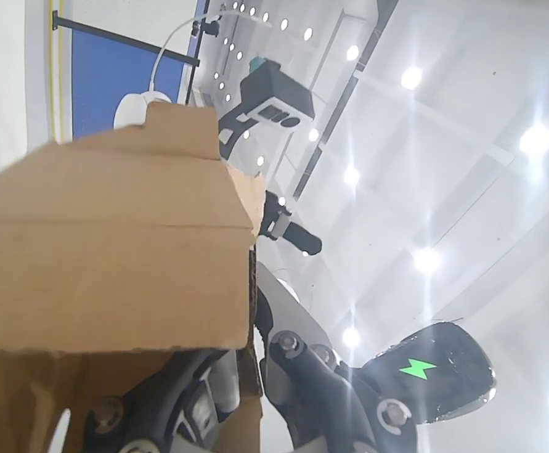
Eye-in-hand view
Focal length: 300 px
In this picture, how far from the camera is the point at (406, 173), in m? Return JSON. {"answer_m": 5.110}
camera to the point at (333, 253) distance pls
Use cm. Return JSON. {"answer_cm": 585.8}
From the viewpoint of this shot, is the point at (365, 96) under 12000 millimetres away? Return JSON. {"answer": true}
